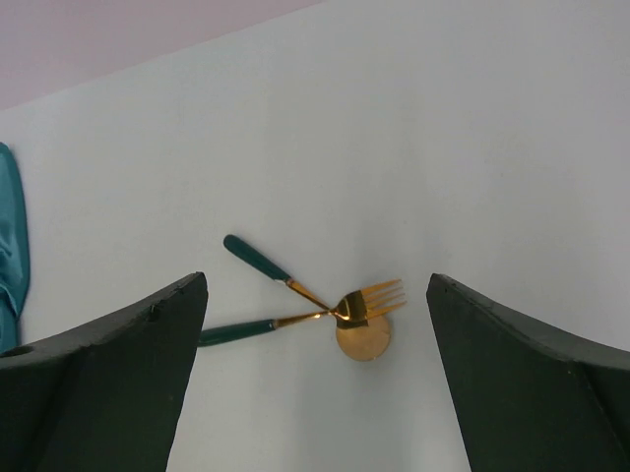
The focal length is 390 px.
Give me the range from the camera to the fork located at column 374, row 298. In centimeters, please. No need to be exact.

30

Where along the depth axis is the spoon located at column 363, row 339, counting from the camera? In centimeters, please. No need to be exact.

28

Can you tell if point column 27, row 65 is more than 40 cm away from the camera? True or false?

true

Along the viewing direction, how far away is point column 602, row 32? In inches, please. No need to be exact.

13

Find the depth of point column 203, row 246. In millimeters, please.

388

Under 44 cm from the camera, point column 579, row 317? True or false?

true

